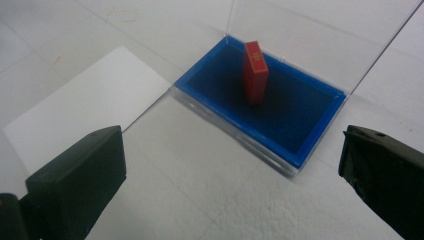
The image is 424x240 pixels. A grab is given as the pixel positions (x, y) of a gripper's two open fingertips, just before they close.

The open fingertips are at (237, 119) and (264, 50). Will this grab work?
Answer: Yes

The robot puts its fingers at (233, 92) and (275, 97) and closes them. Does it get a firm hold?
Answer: Yes

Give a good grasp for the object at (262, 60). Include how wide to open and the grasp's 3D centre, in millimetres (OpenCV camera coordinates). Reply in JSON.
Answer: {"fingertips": [[232, 84], [271, 78]], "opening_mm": 34, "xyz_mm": [35, -32, 186]}

